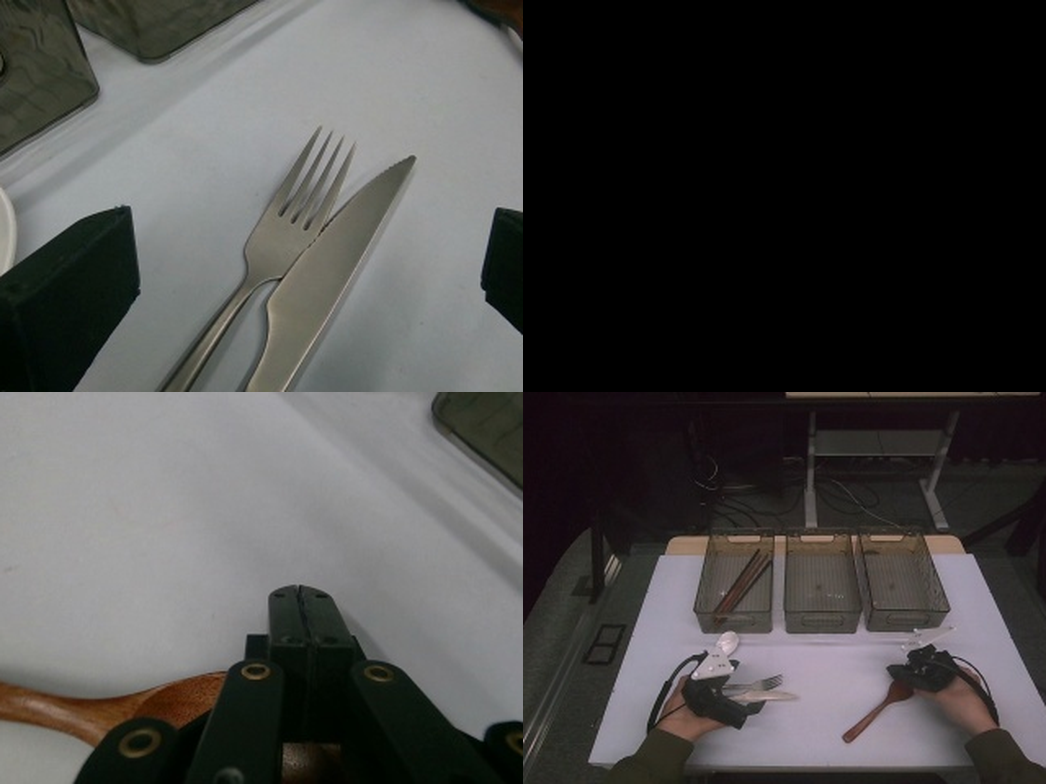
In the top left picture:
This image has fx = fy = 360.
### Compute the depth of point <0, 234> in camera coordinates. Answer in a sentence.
The photo places point <0, 234> at a depth of 0.125 m.

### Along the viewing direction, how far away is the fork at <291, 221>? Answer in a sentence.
The estimated depth of the fork at <291, 221> from the camera is 0.145 m.

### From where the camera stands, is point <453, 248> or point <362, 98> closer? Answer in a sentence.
In this photo, of point <453, 248> and point <362, 98>, the one closer to the camera is point <453, 248>.

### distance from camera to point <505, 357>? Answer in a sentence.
Point <505, 357> appears at a camera distance of 0.116 m.

